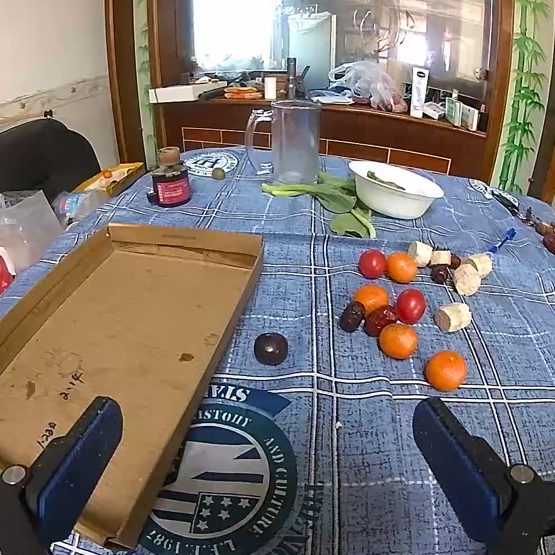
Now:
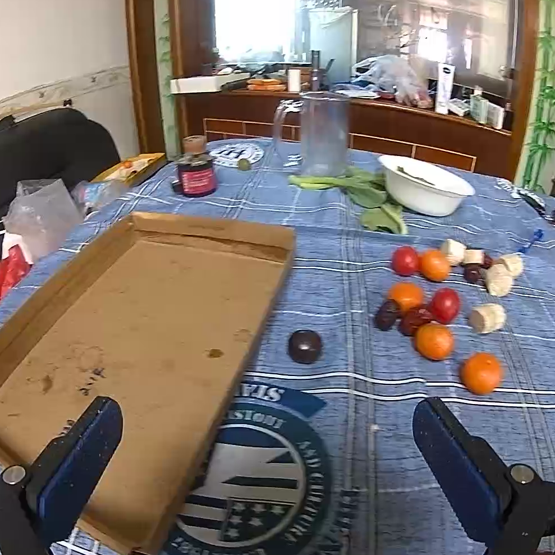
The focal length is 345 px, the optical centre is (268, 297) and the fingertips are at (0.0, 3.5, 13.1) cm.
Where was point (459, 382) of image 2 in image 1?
[423, 379]
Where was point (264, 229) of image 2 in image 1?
[233, 238]
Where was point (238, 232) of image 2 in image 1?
[209, 240]
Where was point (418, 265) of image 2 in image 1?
[385, 268]
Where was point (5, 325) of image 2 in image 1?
out of view
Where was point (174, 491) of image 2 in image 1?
[146, 485]
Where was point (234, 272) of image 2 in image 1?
[205, 279]
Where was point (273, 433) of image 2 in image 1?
[239, 431]
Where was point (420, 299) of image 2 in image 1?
[385, 301]
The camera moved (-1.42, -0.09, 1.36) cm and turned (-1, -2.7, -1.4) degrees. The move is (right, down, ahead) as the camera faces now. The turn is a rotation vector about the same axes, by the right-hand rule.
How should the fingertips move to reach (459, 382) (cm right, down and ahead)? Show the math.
Match in image 1: (423, 379)
Lens distortion: too large to triangulate
Estimated depth: about 23.7 cm
Right of the camera: about 15.1 cm
Down from the camera: about 6.7 cm
From the fingertips = (right, down, depth) - fingertips = (15.1, 6.7, 23.7) - (0.0, 3.5, 13.1) = (15.1, 3.2, 10.6) cm
Between the fingers? no
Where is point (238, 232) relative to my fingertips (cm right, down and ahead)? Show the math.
Match in image 1: (209, 240)
Lens distortion: too large to triangulate
Estimated depth: about 35.6 cm
Right of the camera = (x - centre x) * depth / focal length = (238 - 268) * 35.6 / 345 = -3.1 cm
Down from the camera = (y - centre y) * depth / focal length = (232 - 297) * 35.6 / 345 = -6.7 cm
From the fingertips = (right, down, depth) - fingertips = (-3.1, -6.7, 35.6) - (0.0, 3.5, 13.1) = (-3.1, -10.2, 22.5) cm
Between the fingers? no
